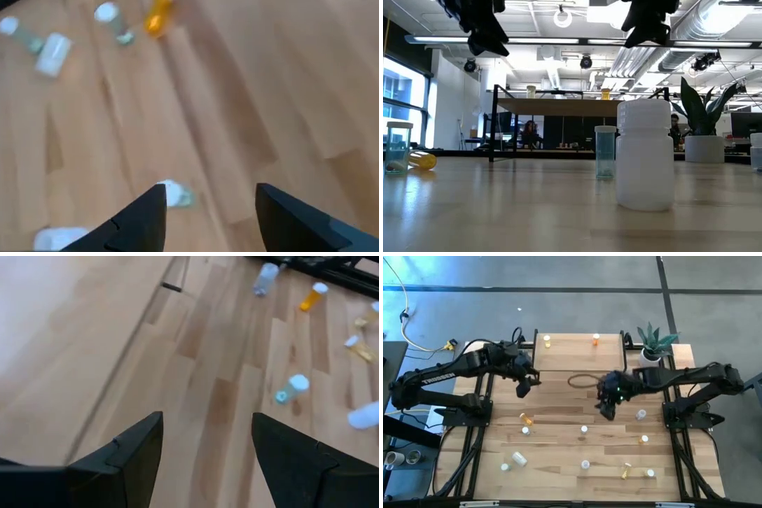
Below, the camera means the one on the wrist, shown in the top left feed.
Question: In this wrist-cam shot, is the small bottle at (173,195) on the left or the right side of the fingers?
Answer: left

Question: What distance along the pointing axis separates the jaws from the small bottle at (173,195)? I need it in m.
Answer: 0.176 m

